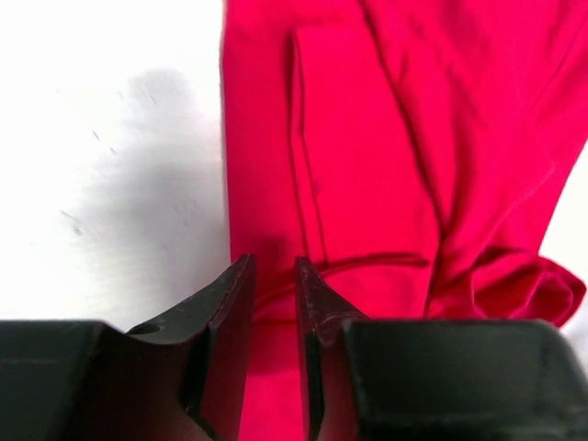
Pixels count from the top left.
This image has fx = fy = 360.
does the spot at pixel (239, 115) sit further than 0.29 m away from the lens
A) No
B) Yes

A

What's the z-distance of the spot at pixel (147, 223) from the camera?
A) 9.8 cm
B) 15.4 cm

B

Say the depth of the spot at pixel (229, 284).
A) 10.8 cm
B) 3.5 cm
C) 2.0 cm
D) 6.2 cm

A

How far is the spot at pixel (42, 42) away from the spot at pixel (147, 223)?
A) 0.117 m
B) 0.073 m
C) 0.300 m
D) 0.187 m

B

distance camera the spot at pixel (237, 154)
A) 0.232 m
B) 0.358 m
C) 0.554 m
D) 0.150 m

D

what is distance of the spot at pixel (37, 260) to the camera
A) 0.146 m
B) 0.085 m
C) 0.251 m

A

